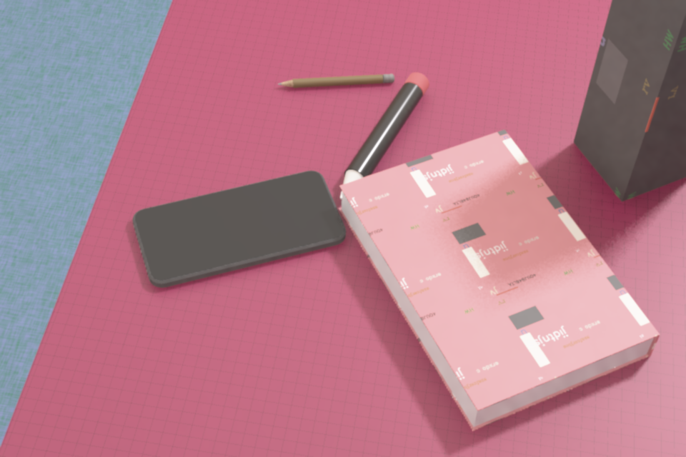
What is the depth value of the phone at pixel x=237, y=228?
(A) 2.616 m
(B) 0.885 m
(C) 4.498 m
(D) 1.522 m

B

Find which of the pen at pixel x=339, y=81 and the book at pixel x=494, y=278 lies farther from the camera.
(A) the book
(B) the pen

B

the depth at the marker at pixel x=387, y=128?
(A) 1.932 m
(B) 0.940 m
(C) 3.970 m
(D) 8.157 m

B

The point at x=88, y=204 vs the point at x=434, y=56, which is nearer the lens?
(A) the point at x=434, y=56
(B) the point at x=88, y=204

A

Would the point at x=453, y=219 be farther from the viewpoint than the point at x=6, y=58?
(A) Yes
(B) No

B

